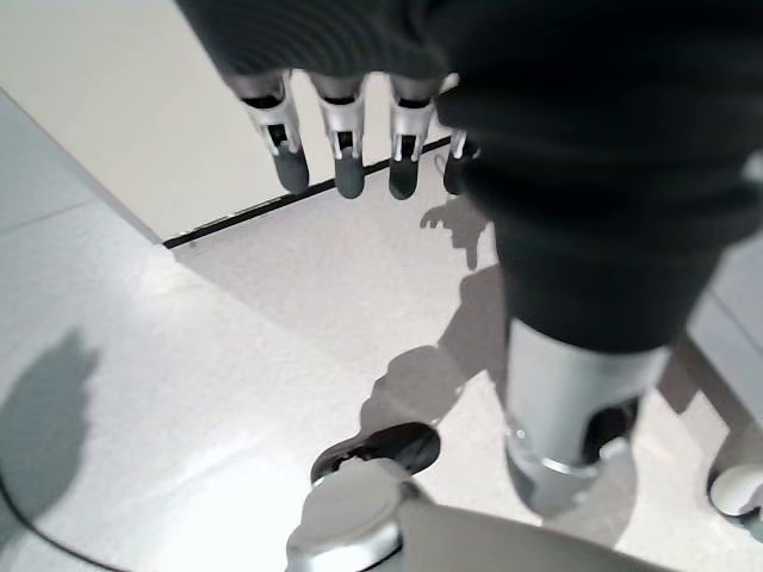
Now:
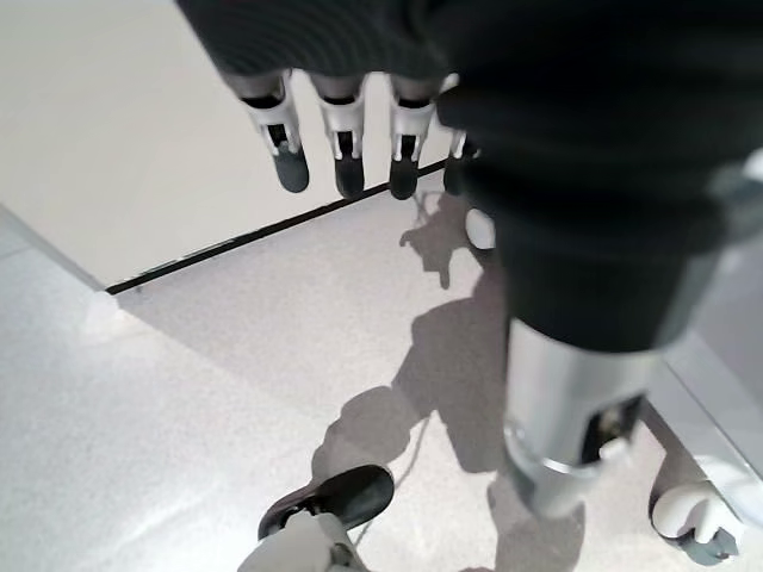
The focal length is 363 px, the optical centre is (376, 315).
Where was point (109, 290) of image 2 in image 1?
[165, 243]
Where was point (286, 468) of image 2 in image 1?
[336, 419]
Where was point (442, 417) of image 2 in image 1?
[490, 380]
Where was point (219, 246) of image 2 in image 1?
[268, 203]
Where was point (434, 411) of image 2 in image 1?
[481, 374]
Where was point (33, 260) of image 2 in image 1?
[96, 213]
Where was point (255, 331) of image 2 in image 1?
[304, 288]
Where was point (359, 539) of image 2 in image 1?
hidden
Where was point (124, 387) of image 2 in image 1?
[183, 336]
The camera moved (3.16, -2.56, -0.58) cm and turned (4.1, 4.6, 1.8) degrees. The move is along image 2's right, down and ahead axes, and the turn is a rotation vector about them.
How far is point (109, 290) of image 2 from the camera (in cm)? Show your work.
Match in image 1: (165, 243)
Lens distortion: small
With the camera's turn undone = (165, 243) rotated by (-4.1, -4.6, -1.8) degrees = (125, 274)
Disparity in x = 125 - 109 = 16 px
Pixels from centre = 125 - 376 = -251 px
Depth = (focal length × move right - pixels from centre × move ahead) / disparity = (363 × 3.16 - (-251) × (-0.58)) / 16 = (1147.08 - 145.58) / 16 = 1001.5 / 16 = 62.6 cm
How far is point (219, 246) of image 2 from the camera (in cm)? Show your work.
Match in image 1: (268, 203)
Lens distortion: small
With the camera's turn undone = (268, 203) rotated by (-4.1, -4.6, -1.8) degrees = (235, 232)
Disparity in x = 235 - 219 = 16 px
Pixels from centre = 235 - 376 = -141 px
Depth = (focal length × move right - pixels from centre × move ahead) / disparity = (363 × 3.16 - (-141) × (-0.58)) / 16 = (1147.08 - 81.78) / 16 = 1065.3 / 16 = 66.6 cm
